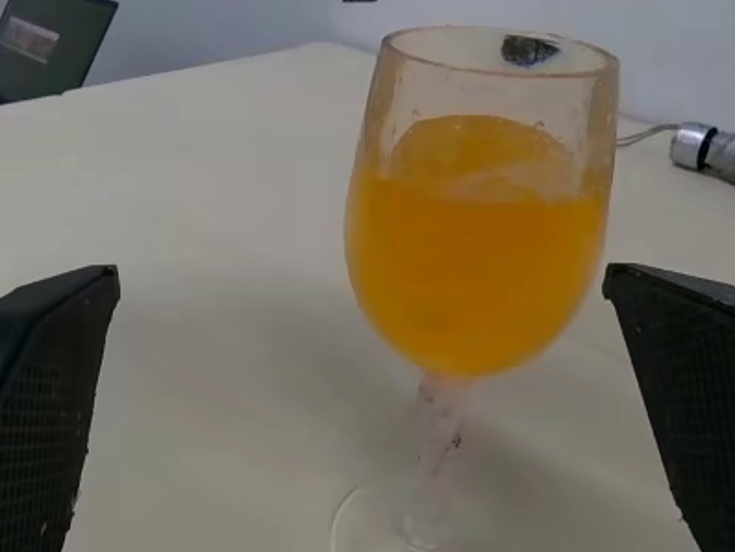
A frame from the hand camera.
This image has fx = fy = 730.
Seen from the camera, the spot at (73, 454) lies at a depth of 80 mm.
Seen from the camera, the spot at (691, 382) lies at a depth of 88 mm.
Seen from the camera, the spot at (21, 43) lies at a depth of 1030 mm.
